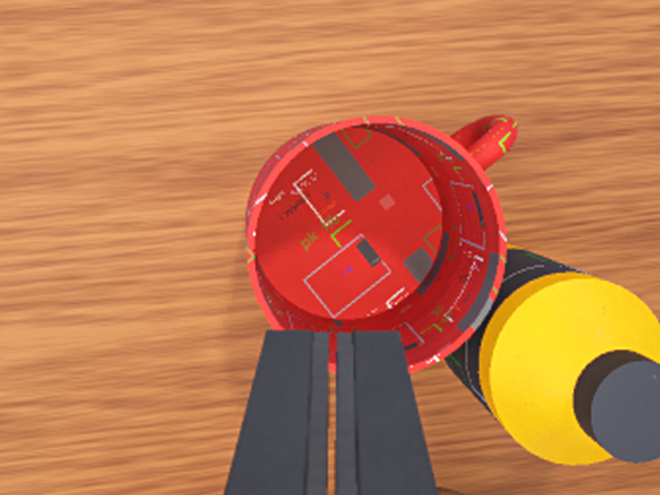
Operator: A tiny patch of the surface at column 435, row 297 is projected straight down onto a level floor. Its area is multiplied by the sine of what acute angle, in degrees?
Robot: 0 degrees
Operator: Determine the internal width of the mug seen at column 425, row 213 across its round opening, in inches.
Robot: 3.3 inches
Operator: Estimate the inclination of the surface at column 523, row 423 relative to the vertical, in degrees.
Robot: 36 degrees
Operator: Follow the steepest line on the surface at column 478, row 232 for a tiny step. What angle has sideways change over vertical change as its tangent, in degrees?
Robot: 0 degrees
